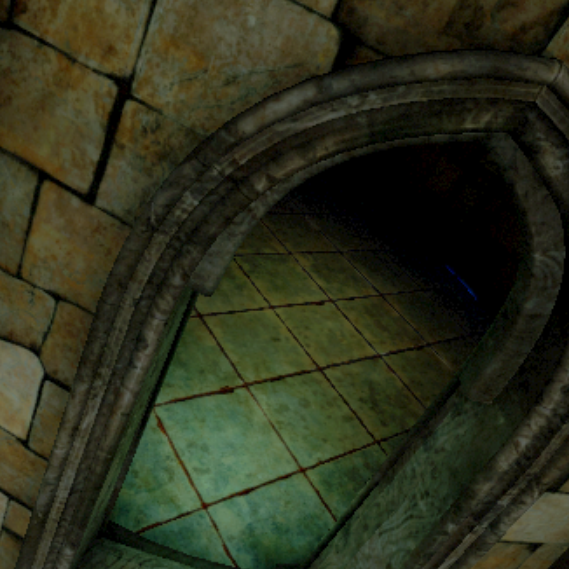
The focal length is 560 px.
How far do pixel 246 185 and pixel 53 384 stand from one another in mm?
1343

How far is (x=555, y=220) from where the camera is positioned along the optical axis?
205 centimetres

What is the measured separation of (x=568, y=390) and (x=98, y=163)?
1.98 m

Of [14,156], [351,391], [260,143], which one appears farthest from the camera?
[351,391]

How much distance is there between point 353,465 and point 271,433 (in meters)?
0.92

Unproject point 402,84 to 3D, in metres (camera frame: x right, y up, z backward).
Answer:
(0.34, 0.57, -1.62)

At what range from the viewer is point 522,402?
2.39 metres

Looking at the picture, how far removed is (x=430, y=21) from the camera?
1.61 m

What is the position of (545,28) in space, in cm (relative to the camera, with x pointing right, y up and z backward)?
(73, 71, -159)

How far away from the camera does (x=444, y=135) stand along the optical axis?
74.8 inches

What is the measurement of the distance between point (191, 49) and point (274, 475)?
14.1 ft

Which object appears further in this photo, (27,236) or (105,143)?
(27,236)

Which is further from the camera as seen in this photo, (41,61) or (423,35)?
(41,61)

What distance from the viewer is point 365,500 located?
3.38 metres

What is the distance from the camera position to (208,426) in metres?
5.38

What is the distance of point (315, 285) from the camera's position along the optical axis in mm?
8271

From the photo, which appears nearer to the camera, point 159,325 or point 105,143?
point 105,143

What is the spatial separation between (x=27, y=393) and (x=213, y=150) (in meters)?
1.54

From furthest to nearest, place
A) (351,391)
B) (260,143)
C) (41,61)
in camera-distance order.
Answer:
(351,391)
(41,61)
(260,143)

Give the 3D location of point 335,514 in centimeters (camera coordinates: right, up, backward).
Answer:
(48, -215, -516)

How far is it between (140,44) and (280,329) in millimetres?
5455

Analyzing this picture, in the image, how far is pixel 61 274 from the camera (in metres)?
2.23

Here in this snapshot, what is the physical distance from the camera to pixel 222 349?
634 centimetres
